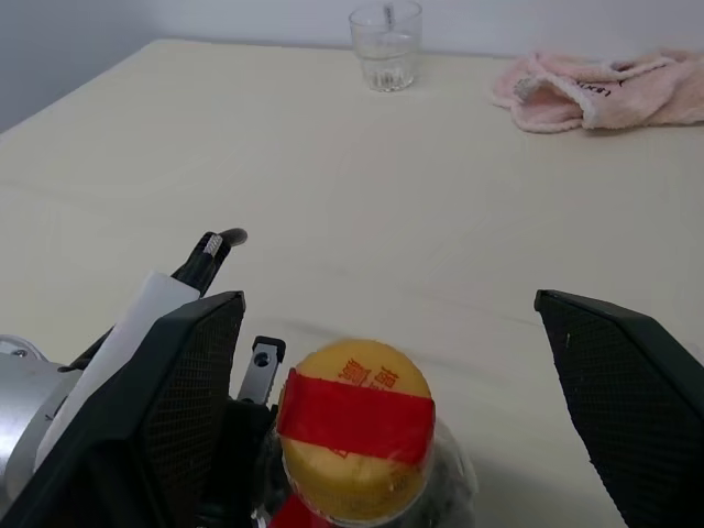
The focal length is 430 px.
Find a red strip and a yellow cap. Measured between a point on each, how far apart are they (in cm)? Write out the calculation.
Red strip: pixel (372, 422), depth ≈ 8.9 cm
Yellow cap: pixel (350, 486), depth ≈ 8.3 cm
Difference across the image ≈ 1.1 cm
Depth difference = 8.9 - 8.3 = 0.6 cm
Straight-line distance = sqrt(difference across the image^2 + depth difference^2) = sqrt(1.1^2 + 0.6^2) = 1.3 cm
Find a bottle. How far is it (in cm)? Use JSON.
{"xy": [316, 484], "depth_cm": 8.6}
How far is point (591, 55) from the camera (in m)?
0.49
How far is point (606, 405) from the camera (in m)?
0.08
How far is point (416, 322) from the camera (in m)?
0.29
